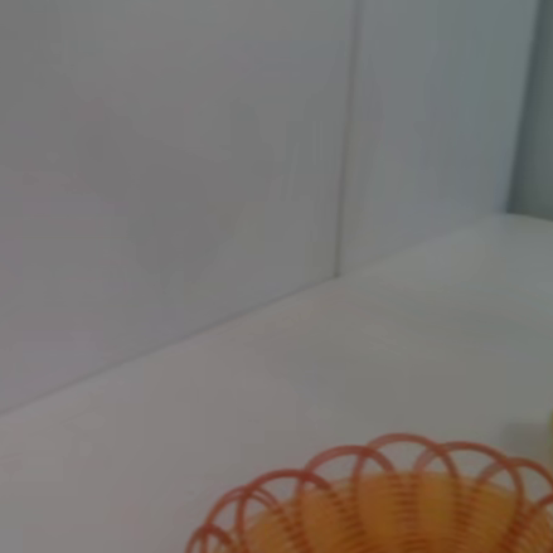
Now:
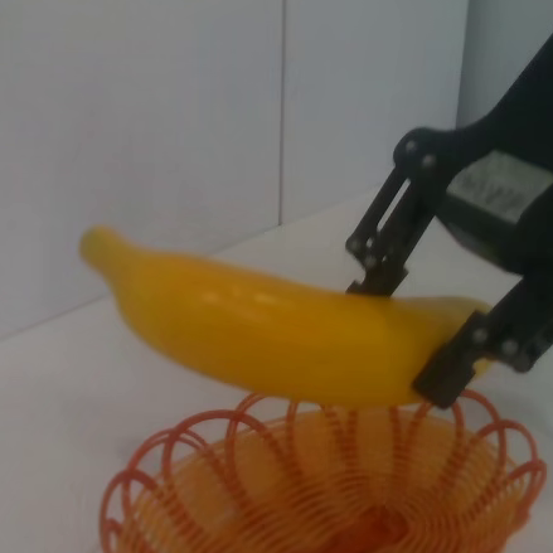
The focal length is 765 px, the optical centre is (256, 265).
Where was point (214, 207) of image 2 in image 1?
[274, 260]
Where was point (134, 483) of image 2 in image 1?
[210, 537]
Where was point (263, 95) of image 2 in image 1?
[324, 154]
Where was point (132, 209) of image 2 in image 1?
[198, 262]
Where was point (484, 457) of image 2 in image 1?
[543, 527]
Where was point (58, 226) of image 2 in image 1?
[130, 278]
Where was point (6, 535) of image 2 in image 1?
out of view
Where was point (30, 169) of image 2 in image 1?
[109, 225]
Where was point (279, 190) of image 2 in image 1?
[335, 244]
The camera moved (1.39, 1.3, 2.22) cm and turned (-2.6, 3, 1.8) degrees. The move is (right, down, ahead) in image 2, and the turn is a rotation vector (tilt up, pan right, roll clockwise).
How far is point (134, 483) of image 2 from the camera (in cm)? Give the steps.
In image 1: (210, 537)
Lens distortion: small
Without the rotation = (210, 537) rotated by (2.6, -3, -1.8) degrees = (179, 501)
Parallax in x = 179 - 134 = 45 px
Pixels from centre = 179 - 256 = -77 px
Depth = (focal length × move right - pixels from centre × move ahead) / parallax = (765 × 1.39 - (-77) × 2.22) / 45 = (1063.35 - (-170.94)) / 45 = 1234.29 / 45 = 27.4 cm
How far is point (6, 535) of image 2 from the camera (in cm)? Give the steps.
In image 1: out of view, so can't triangulate
Estimated depth ≈ 32.1 cm
